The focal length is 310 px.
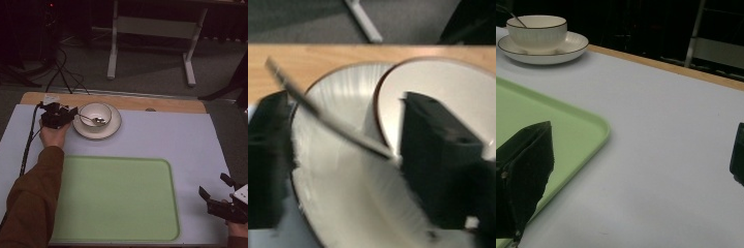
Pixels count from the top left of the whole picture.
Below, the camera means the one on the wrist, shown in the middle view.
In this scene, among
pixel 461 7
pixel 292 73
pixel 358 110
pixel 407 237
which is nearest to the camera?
pixel 407 237

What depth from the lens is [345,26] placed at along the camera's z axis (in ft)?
5.144

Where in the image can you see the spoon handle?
(323, 113)

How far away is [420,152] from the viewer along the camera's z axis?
9.1 cm

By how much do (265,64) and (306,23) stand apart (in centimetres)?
129.4

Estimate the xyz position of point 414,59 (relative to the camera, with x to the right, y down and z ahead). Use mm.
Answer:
(24, -37, 179)

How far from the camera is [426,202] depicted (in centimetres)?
9.0

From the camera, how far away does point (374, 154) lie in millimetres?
129

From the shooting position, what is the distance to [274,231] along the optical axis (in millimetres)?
155

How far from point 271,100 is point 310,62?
0.648 ft

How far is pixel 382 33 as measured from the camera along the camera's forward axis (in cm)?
164.4

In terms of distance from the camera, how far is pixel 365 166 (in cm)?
14.5

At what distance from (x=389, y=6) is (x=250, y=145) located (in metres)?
1.992

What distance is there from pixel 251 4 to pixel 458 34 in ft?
3.285

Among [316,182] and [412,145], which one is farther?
[316,182]

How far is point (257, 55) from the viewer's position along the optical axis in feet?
0.879

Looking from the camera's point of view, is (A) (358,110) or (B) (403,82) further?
(A) (358,110)

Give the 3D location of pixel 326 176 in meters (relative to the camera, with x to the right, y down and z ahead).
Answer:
(-0.027, 0.030, 0.175)
